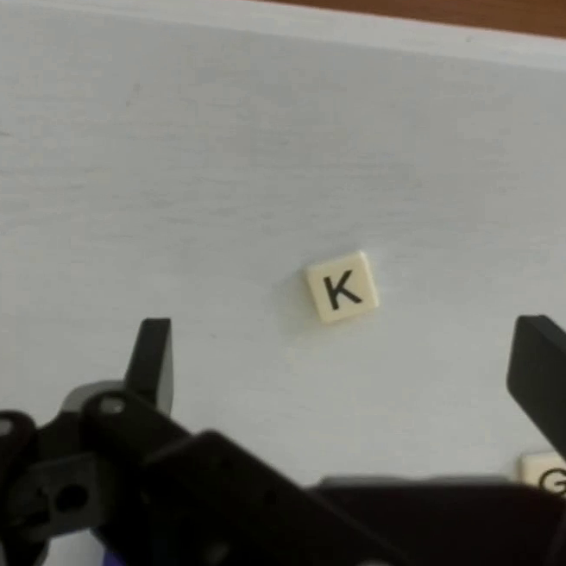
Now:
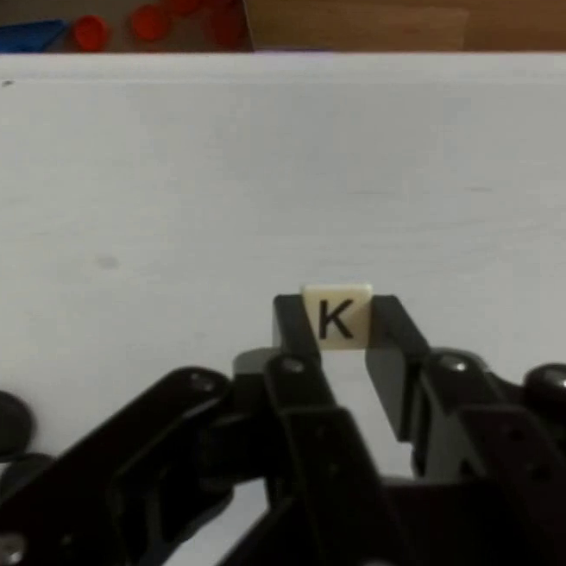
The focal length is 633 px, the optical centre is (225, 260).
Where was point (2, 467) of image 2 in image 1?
out of view
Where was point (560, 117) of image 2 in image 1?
[61, 55]
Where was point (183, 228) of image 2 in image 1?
out of view
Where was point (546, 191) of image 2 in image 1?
[59, 145]
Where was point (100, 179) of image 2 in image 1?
out of view
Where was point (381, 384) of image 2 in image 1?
on the gripper
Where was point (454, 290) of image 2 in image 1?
out of view
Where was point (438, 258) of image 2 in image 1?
out of view
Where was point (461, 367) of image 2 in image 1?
on the gripper
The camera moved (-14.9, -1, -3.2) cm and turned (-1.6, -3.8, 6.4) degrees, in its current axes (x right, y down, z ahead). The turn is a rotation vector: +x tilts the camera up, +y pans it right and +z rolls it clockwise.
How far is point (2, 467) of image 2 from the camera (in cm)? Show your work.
Same point in image 1: out of view, so can't triangulate
Depth ~ 27.4 cm
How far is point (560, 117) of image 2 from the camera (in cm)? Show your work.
Same point in image 1: (61, 55)
Lens distortion: small
Corrected for the turn = (61, 55) rotated by (1.6, 3.8, -6.4) degrees = (81, 56)
Shift in x = 81 - 560 = -479 px
Pixels from centre = 81 - 225 = -144 px
Depth = (focal length * move right - pixels from centre * move ahead) / shift = (633 * (-14.9) - (-144) * (-3.2)) / (-479) = (-9431.7 - 460.8) / (-479) = -9892.5 / (-479) = 20.7 cm
